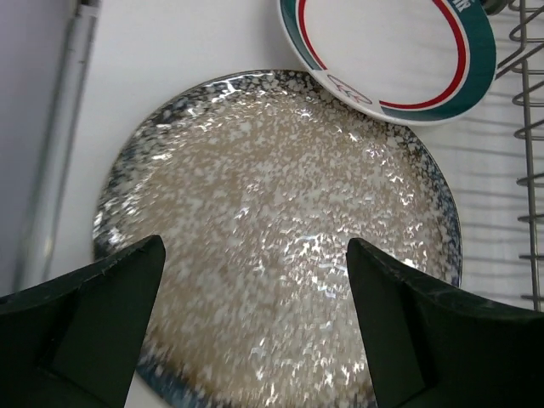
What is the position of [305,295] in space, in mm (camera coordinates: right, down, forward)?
(30, 67, 253)

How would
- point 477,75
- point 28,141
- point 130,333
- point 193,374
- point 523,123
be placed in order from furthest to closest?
1. point 523,123
2. point 477,75
3. point 28,141
4. point 193,374
5. point 130,333

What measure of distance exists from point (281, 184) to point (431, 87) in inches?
6.31

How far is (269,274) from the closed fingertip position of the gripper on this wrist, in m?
0.11

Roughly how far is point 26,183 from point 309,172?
223 millimetres

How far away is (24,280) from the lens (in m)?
0.25

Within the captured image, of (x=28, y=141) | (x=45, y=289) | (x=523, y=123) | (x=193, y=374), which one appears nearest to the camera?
(x=45, y=289)

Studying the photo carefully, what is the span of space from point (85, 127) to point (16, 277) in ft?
0.41

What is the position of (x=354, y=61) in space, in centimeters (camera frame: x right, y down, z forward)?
(7.8, -12.7, 28.9)

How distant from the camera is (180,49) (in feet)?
0.93

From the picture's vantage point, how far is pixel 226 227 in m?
0.26

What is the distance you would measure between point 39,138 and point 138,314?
0.22 m

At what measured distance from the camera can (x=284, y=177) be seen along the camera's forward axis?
267 millimetres

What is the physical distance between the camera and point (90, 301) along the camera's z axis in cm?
9.0

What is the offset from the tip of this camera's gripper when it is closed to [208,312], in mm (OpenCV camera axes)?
(-36, 60, 93)

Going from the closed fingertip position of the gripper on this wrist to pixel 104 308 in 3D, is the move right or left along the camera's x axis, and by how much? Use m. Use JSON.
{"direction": "left", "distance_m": 0.042}

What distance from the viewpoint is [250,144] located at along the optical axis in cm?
26.8

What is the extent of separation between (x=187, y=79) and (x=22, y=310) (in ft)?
0.81

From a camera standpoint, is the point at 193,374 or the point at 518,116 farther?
the point at 518,116

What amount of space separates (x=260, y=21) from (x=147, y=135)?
5.85 inches

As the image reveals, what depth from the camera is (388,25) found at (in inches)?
11.93

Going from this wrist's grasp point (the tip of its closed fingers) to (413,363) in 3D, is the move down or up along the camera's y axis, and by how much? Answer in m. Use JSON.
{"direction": "down", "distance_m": 0.021}

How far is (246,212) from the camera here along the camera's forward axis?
0.26 meters

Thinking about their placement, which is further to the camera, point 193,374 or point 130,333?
point 193,374

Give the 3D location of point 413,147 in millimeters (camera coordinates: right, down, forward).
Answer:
(121, -49, 272)

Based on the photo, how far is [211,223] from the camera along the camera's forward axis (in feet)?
0.83

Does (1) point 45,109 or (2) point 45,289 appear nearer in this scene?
(2) point 45,289
